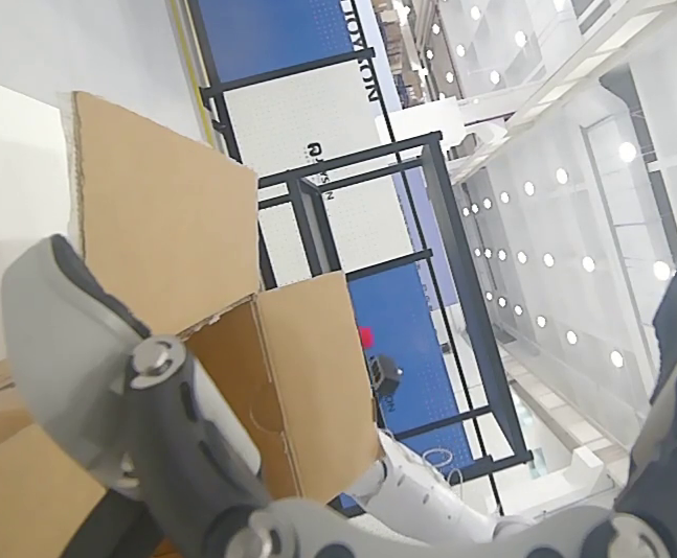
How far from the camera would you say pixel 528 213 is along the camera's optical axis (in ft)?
21.956

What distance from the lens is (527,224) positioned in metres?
6.754

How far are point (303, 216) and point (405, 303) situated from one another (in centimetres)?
206.6

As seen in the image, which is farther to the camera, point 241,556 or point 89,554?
point 89,554

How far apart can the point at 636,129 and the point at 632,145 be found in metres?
0.195

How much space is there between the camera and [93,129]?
22.3 cm

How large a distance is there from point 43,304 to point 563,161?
22.520 feet

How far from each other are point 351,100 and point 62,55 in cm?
165.7

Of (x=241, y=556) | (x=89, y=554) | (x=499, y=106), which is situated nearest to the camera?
(x=241, y=556)

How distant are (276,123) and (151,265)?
10.009 ft

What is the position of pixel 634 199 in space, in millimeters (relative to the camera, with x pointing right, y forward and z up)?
(3433, 5281, 900)

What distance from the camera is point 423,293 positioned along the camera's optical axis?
3.142 meters

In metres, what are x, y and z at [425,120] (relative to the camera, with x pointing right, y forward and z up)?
(0.987, 5.659, 1.844)

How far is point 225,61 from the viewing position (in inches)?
123.50

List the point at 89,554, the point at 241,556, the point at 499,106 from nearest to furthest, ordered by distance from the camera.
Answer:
1. the point at 241,556
2. the point at 89,554
3. the point at 499,106

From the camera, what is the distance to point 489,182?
6.883 m

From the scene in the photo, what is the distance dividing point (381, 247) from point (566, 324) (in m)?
4.598

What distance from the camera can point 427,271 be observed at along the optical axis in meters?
3.225

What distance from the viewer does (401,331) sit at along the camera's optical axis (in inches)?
125.06

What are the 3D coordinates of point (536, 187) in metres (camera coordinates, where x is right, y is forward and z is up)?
(2.684, 6.475, 1.233)

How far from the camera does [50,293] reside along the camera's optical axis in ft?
0.327

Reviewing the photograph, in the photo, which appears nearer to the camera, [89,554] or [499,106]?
[89,554]
